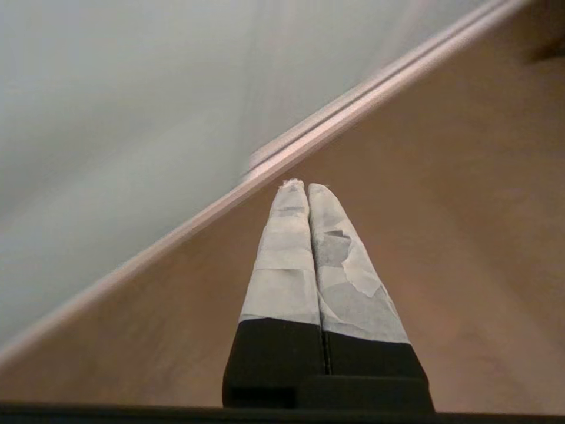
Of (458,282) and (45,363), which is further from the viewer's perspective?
(458,282)

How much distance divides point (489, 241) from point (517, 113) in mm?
450

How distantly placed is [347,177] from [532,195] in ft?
1.75

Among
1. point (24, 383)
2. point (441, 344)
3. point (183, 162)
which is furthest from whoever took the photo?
point (441, 344)

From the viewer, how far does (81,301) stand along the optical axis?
2.378 feet

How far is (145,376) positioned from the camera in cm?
76.6

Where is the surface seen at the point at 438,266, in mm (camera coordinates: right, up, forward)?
(397, -138, 975)

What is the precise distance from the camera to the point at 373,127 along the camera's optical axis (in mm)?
1110

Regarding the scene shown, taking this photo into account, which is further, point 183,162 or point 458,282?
point 458,282

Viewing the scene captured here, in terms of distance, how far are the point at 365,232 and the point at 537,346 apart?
0.51 m

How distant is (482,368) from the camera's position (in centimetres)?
91.4

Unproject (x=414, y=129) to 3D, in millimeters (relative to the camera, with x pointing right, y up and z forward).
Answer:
(387, 241, 1124)

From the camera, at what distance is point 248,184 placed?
0.84 metres

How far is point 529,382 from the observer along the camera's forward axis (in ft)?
3.03

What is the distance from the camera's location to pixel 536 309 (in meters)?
0.99

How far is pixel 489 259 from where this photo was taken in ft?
3.29

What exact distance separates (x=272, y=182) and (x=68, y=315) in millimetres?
530

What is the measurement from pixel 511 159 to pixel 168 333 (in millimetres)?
1050

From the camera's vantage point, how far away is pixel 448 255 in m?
0.99

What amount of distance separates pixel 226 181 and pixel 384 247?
466 mm

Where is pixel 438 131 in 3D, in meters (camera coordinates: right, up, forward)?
(0.459, 0.237, 1.131)

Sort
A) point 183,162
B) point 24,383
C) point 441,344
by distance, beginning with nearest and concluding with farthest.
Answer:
point 183,162 → point 24,383 → point 441,344
